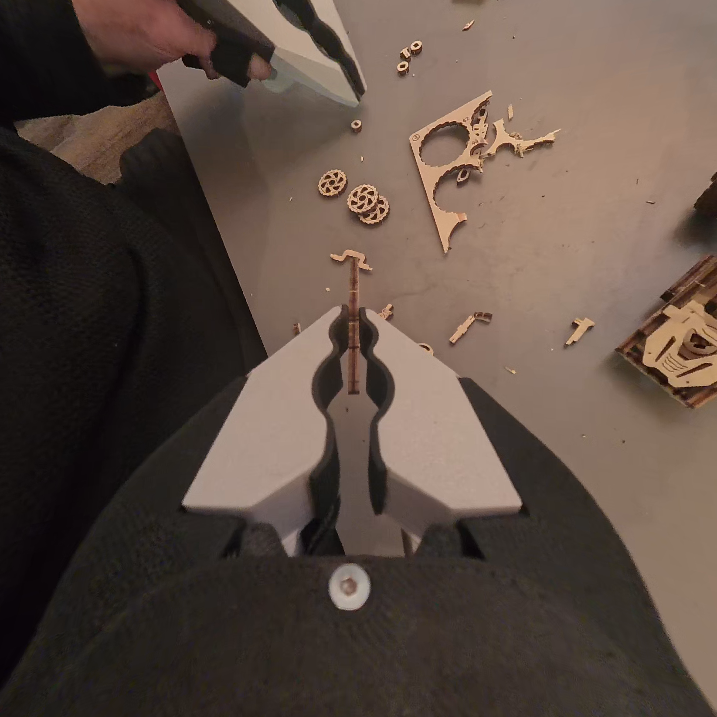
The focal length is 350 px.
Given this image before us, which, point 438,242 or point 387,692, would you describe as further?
point 438,242

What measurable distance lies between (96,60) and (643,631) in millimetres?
400

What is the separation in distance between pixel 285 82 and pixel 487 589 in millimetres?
311

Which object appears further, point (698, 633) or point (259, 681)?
point (698, 633)

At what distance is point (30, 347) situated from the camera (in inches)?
5.52

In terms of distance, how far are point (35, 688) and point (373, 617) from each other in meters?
0.042

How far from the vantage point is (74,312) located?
0.516ft

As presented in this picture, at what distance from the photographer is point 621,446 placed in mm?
165

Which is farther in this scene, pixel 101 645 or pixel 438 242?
pixel 438 242

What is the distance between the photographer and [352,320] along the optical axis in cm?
13.6

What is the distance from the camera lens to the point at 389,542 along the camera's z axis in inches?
7.33

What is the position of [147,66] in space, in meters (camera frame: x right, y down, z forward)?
(-0.160, -0.221, 0.253)

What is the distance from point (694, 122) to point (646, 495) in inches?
7.69

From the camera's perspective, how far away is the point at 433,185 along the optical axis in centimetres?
21.9

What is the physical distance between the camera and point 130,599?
0.171ft

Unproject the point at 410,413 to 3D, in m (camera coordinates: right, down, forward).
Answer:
(0.012, 0.013, 0.085)

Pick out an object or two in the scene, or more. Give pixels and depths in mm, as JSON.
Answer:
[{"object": "thin wooden strip", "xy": [352, 287], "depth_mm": 154}, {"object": "grey counter", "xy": [563, 414], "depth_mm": 175}, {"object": "half-built wooden model", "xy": [714, 333], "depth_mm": 138}]

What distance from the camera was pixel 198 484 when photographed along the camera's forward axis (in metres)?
0.068
